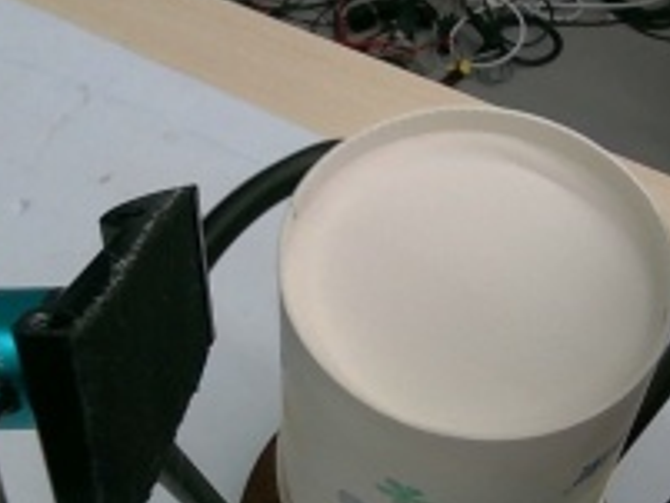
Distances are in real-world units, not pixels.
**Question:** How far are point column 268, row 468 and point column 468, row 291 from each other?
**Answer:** 13 centimetres.

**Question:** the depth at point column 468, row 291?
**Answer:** 10 centimetres.

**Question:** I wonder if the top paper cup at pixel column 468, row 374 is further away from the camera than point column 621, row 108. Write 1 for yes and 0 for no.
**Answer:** 0

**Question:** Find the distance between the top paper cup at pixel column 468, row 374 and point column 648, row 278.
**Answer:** 3 centimetres.

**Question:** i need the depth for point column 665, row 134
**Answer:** 120 centimetres.

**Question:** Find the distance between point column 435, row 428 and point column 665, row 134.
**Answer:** 125 centimetres.

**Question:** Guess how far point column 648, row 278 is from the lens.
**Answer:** 10 centimetres.

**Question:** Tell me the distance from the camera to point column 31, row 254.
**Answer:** 28 centimetres.

